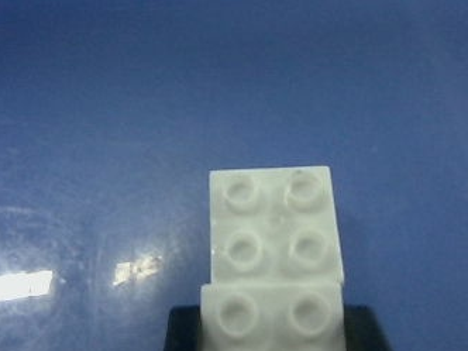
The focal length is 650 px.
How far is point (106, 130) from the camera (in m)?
0.206
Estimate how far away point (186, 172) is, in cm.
19.7
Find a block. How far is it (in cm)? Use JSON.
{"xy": [274, 231], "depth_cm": 16.3}
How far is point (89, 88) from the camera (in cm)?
21.6
